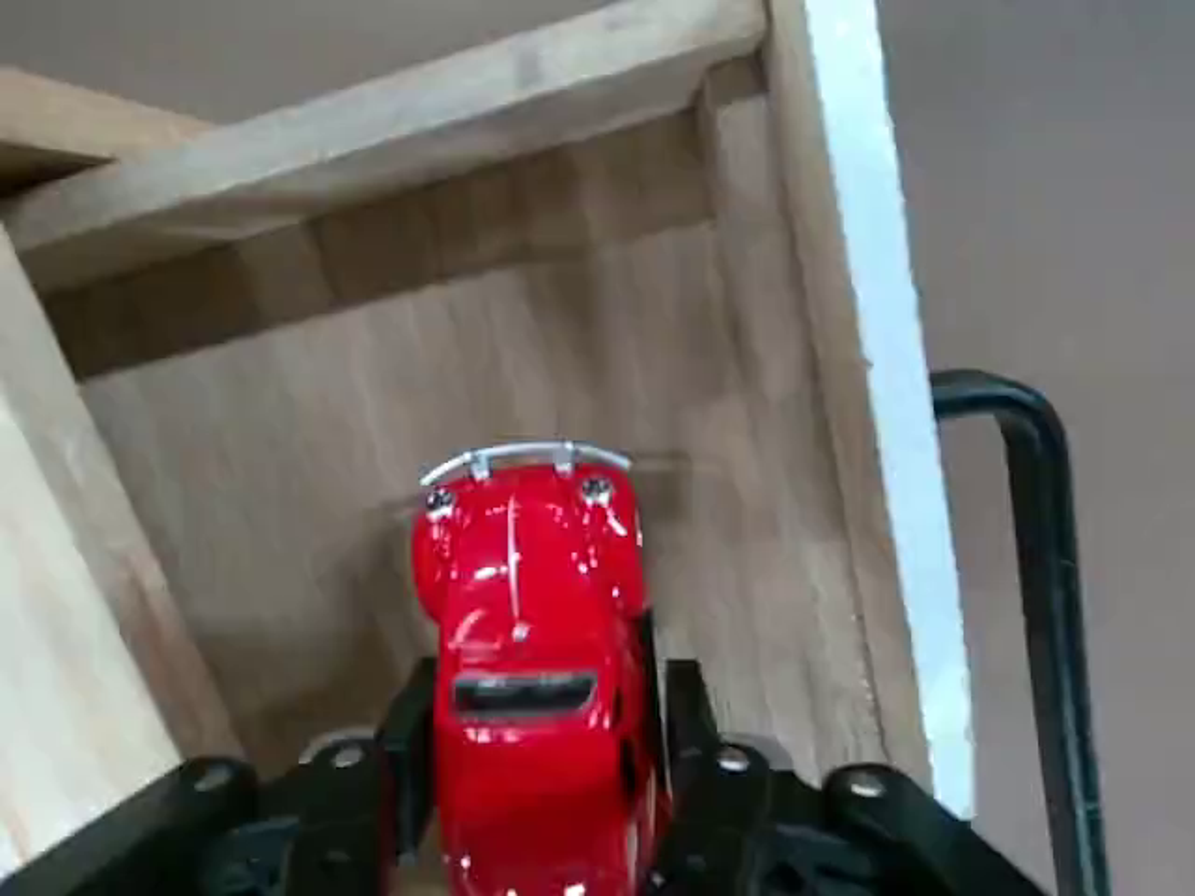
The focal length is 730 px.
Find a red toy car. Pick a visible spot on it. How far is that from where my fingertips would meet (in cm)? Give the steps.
Where the fingertips would meet: at (562, 693), depth ≈ 15.6 cm
Red toy car: at (525, 551), depth ≈ 12.9 cm
Ahead = object depth − fingertip depth = 12.9 − 15.6 = -2.7 cm
Right of the fingertips ≈ -0.5 cm
Down from the fingertips ≈ -3.4 cm
Distance = √(ahead² + right² + down²) = √((-2.7)² + (-0.5)² + (-3.4)²) = 4.4 cm
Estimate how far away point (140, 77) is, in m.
0.275
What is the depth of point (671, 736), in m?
0.125
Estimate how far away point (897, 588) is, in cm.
11.6
